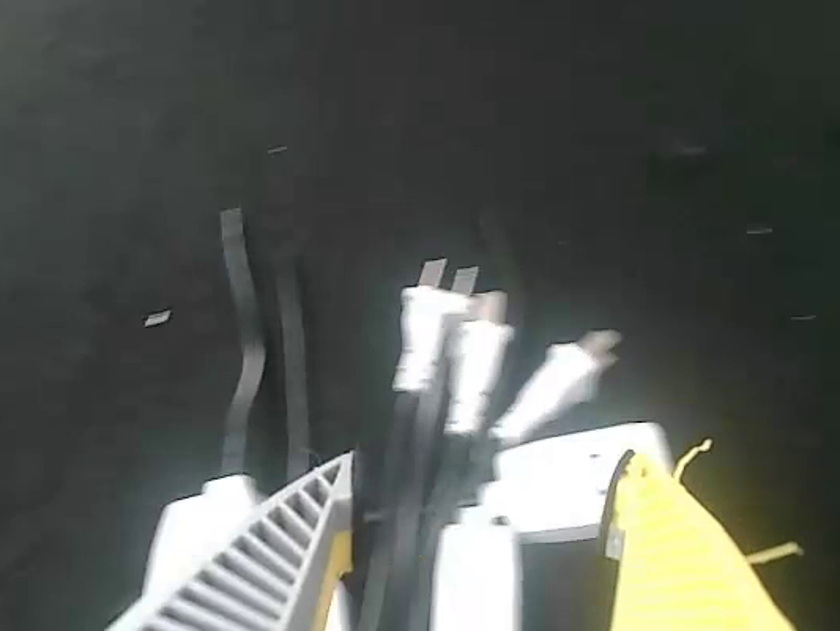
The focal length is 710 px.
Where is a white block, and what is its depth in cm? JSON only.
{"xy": [475, 606], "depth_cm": 20.2}
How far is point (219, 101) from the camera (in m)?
0.367
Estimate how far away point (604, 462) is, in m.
0.228
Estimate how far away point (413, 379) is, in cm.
25.9
